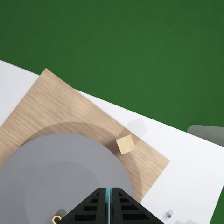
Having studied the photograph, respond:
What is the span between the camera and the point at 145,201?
0.38m

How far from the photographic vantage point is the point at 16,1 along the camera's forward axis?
1.16 metres

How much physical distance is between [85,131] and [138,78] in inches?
32.77

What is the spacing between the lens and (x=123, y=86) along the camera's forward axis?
115.3 cm

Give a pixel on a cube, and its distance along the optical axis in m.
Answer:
[125, 143], 0.354 m

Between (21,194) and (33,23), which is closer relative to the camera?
(21,194)

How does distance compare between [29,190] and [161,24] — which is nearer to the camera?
[29,190]

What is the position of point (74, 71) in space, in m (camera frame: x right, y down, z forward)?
(-0.215, -0.231, 1.153)

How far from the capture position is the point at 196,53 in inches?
45.79

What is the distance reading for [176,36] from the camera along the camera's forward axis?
116.5 centimetres

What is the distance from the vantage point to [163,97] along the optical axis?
1154 millimetres

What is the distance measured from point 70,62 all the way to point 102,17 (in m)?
0.32

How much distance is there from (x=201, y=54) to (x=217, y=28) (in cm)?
17.9

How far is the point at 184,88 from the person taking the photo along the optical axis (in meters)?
1.16

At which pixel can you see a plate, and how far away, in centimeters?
(53, 178), 37.4 centimeters

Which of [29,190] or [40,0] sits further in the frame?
[40,0]

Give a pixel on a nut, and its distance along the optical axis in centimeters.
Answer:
[56,215], 36.4 centimeters

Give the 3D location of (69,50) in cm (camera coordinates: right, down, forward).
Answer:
(-24.5, -35.6, 115.6)

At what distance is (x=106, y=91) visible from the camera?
1151 mm

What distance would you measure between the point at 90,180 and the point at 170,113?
0.87m
